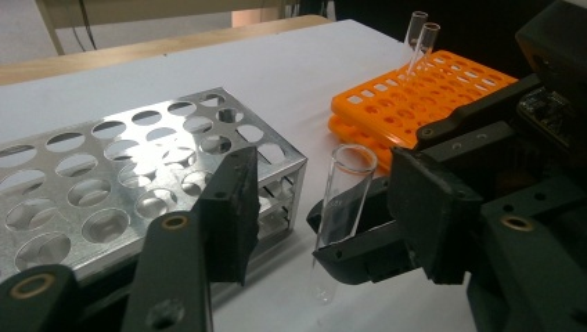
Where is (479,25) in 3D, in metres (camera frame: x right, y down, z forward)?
(0.576, -0.435, 0.921)

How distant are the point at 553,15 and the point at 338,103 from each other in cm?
19.7

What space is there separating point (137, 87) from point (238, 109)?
0.205m

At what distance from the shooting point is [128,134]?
0.591 feet

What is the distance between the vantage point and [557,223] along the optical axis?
9.7 centimetres

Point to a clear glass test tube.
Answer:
(342, 208)

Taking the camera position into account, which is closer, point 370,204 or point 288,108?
point 370,204

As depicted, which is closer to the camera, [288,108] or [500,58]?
[288,108]

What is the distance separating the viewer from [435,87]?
32.9cm

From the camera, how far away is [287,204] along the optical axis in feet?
0.676

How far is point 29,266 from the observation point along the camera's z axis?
0.119 meters

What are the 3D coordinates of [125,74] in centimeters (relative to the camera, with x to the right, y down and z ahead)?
(-20.9, -11.5, 37.1)

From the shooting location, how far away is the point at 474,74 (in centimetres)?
36.8

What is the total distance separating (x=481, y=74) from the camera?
369mm

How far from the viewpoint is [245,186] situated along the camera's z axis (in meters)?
0.085

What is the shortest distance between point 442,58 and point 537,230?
0.392 m

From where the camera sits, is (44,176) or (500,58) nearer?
(44,176)

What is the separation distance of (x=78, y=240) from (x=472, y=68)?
1.429 ft
